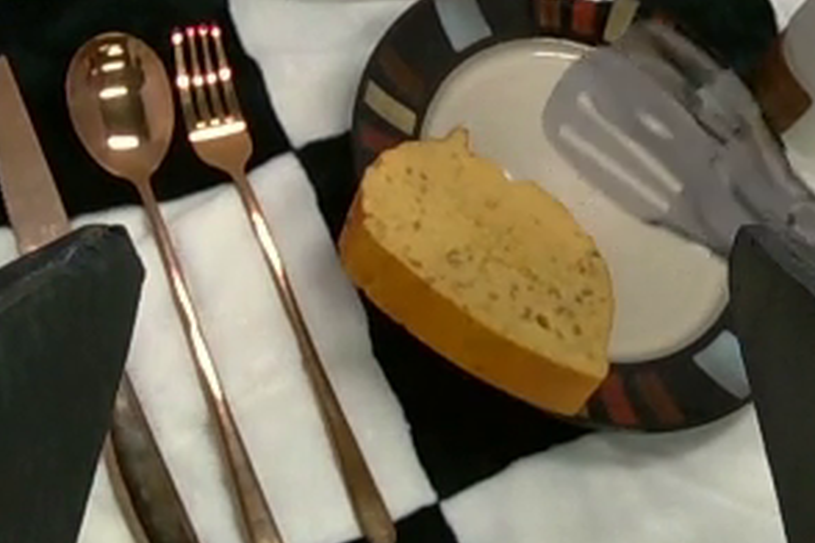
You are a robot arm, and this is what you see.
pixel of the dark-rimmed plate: (408, 48)
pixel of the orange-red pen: Orange-red pen not found
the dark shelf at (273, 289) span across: Not visible
